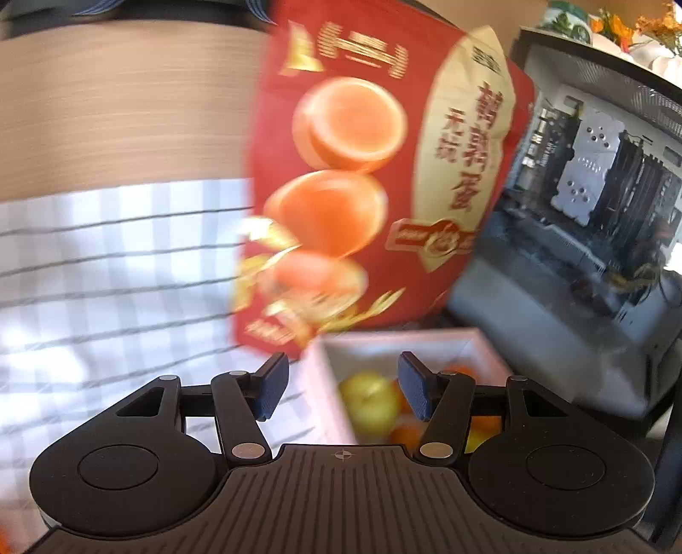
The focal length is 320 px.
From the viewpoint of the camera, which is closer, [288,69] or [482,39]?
[288,69]

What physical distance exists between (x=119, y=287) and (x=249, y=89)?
21.1 centimetres

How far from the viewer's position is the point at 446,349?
1.092 ft

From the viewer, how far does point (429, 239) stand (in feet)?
0.925

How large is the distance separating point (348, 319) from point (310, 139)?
0.163m

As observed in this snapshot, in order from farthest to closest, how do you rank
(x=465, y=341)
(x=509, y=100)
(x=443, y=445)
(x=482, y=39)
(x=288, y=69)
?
(x=465, y=341)
(x=509, y=100)
(x=482, y=39)
(x=288, y=69)
(x=443, y=445)

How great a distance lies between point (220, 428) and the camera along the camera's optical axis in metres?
0.067

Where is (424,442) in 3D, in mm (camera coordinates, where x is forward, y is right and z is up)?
(64, 19, -36)

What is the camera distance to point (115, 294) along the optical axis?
9.18 inches

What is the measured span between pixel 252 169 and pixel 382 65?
12.3 cm

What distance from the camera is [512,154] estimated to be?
292mm

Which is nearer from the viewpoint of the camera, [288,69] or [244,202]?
[288,69]

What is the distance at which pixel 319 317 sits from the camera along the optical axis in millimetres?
286

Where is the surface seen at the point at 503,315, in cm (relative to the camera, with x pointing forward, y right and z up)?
(35.6, 19.9, -4.2)

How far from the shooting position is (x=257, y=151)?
209 mm

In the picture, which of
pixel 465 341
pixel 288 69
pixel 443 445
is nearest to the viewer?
pixel 443 445

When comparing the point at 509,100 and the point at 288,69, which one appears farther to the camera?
the point at 509,100

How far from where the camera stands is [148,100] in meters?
0.189

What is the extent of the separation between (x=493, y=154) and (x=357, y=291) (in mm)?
188

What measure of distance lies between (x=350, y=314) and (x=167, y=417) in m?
0.232

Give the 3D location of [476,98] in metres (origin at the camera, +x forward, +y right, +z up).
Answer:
(0.226, 0.117, 0.158)

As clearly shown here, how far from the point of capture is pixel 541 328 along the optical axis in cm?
31.6

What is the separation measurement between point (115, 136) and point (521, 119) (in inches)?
15.04
